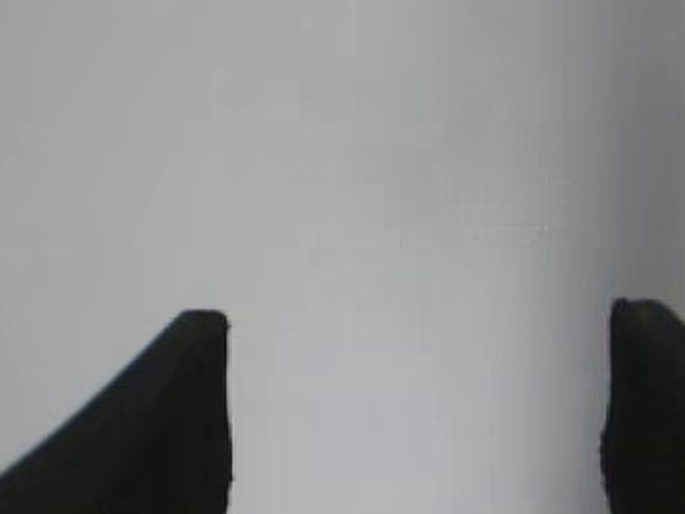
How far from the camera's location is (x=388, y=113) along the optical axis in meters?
0.39

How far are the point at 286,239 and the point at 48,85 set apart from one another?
11.7 cm

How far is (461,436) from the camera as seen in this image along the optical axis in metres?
0.39

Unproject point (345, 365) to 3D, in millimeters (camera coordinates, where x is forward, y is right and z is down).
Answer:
(397, 1, 44)

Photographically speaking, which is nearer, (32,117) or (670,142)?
(670,142)

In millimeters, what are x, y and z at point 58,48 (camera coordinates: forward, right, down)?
(405, -116, -86)

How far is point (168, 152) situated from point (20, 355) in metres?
0.10

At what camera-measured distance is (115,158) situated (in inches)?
15.95

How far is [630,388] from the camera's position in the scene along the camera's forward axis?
106mm

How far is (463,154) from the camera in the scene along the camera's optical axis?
1.256ft

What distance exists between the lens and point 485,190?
15.06 inches

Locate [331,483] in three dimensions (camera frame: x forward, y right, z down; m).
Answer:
(0.401, -0.004, 0.091)

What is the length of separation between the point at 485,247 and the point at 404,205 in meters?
0.04

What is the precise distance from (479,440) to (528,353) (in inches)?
1.57

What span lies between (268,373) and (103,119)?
4.89 inches

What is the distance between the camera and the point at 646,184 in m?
0.37

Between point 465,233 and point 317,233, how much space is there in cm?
6.0

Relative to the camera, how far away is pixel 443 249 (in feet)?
1.27

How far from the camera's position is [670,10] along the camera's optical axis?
36.6 cm
